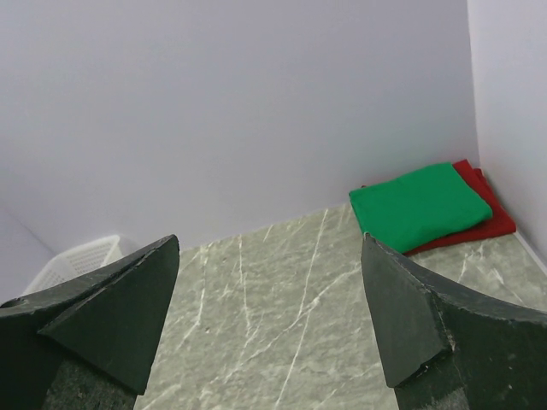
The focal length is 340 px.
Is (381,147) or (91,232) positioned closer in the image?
(381,147)

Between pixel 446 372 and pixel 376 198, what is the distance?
0.67 metres

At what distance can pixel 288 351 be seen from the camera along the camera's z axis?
57.8cm

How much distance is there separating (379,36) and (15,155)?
0.87 meters

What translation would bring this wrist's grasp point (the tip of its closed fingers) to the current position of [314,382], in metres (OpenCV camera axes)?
(0.058, 0.260, 0.371)

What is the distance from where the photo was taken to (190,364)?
2.091 feet

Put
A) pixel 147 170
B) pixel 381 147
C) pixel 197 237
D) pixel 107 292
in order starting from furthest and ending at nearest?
pixel 197 237, pixel 147 170, pixel 381 147, pixel 107 292

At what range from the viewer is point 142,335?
111 mm

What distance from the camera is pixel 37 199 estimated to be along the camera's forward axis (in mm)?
891

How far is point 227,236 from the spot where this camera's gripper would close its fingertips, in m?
0.79

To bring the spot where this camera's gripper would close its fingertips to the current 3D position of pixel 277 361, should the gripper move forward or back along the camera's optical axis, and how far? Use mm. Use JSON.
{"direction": "forward", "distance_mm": 421}

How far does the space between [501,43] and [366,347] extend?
0.52m

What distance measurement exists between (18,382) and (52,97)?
0.83 m

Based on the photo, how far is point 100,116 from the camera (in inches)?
29.05

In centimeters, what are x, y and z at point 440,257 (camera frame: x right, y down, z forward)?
(29.0, 9.7, 60.4)

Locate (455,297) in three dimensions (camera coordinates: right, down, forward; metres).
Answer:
(0.043, 0.023, 0.081)

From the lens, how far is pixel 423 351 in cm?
8.4

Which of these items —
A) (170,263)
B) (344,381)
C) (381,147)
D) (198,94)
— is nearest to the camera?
(170,263)

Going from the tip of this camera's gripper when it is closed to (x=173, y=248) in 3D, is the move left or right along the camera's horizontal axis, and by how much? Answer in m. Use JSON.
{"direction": "left", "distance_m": 0.040}

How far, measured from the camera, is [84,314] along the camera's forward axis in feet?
0.26

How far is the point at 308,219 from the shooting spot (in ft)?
2.74

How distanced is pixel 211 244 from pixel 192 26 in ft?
1.75

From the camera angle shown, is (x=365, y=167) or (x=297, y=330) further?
(x=365, y=167)

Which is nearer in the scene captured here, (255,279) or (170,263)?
(170,263)

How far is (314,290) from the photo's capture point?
65.7 centimetres

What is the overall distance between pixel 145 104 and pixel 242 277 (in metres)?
0.43

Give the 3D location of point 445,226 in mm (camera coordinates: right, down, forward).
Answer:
(295, 41, 596)
